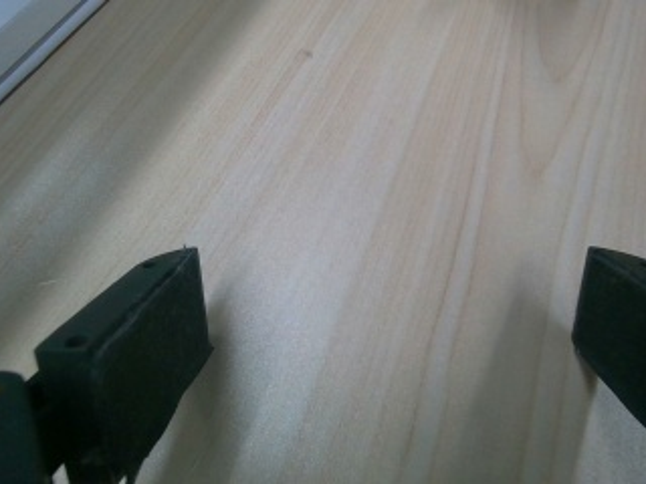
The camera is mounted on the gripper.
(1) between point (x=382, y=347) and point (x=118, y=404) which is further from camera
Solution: point (x=382, y=347)
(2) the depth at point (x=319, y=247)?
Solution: 4.5 inches
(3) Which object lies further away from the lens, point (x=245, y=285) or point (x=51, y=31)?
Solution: point (x=51, y=31)
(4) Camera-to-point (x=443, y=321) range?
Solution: 4.1 inches
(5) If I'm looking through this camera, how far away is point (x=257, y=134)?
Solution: 5.2 inches
